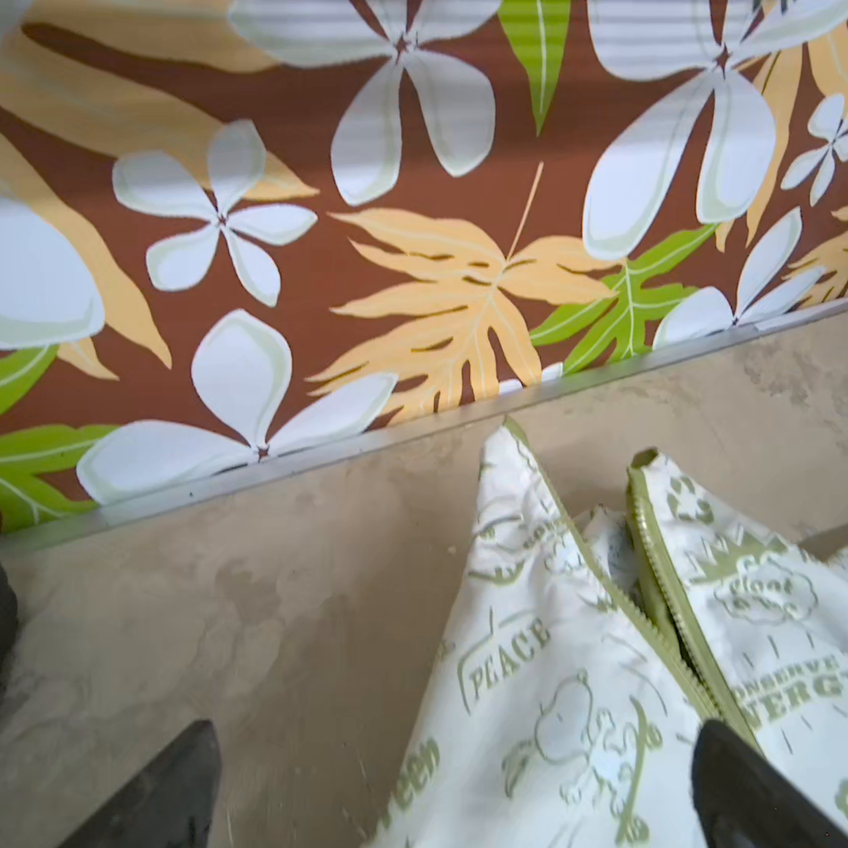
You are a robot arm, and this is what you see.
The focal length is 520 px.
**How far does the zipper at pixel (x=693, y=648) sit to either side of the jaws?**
0.111 m right

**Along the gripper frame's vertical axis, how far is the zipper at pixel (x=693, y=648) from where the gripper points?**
0.095 m down

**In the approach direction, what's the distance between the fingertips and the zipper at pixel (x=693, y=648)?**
0.116 m

